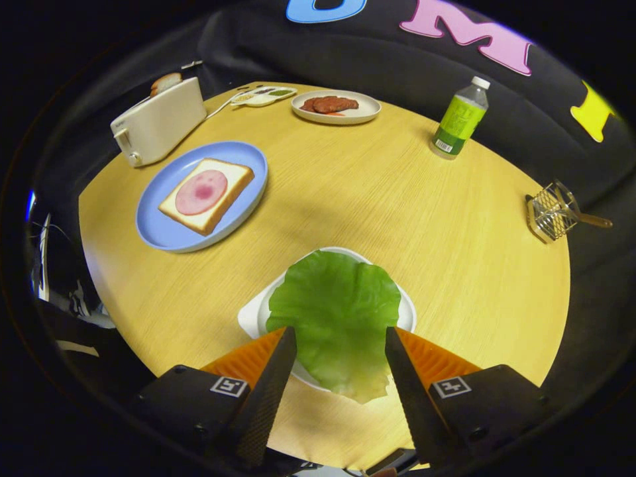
### Which one is more distant from the lens: the white tray at 248,318 or the point at 436,349?
The white tray at 248,318

### The desk at 394,199 or the point at 185,145: which one is farther away from the camera?
The point at 185,145

### Depth estimate for the green bottle at 460,120, please.
25.5 centimeters

### Nearer to camera: the point at 511,202, or the point at 474,330?
The point at 474,330

### Ranking the point at 489,252 and the point at 386,99 by distance from the camera, which comes out farther?
The point at 386,99

### Estimate the distance between the camera and the point at 349,220.
26.1 centimeters

